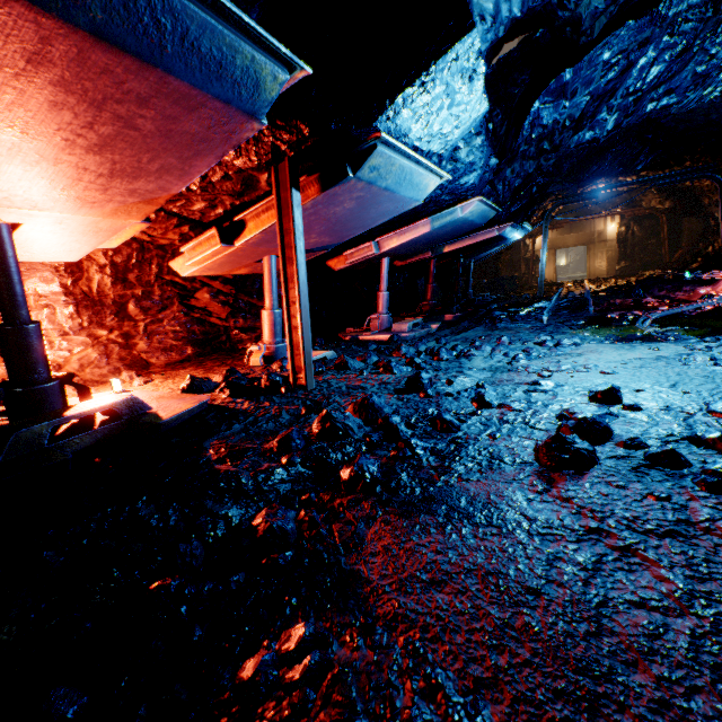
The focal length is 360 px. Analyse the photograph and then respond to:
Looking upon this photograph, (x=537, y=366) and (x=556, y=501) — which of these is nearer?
(x=556, y=501)

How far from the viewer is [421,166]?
143 inches

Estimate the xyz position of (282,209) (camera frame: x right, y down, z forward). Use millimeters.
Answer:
(-685, -1326, 3154)

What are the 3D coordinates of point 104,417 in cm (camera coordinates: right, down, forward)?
(-202, 45, 284)

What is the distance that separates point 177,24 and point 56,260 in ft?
9.16

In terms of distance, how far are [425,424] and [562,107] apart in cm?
647

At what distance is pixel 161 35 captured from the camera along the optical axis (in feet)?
5.18

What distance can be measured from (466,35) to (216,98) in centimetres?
199

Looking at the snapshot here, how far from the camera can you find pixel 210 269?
4.46 metres

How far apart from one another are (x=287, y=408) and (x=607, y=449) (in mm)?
2231

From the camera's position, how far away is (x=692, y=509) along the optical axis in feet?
4.84

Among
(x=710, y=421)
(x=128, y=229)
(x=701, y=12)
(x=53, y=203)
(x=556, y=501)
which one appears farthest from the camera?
(x=701, y=12)

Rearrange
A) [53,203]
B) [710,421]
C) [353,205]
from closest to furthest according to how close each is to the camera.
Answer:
[710,421]
[53,203]
[353,205]

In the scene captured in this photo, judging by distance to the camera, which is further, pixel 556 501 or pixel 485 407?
pixel 485 407

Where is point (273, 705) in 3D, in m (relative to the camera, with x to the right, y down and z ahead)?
(-0.23, 0.91, 0.95)

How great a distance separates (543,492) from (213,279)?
6395mm

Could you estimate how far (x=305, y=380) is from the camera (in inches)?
136

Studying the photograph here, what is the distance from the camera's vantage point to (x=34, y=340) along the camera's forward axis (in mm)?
2725

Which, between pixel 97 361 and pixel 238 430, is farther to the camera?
pixel 97 361

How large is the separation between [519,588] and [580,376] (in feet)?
8.82

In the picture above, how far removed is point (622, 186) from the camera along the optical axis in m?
12.3

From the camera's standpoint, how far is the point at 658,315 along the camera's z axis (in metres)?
6.49

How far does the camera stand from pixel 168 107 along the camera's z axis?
1938 mm
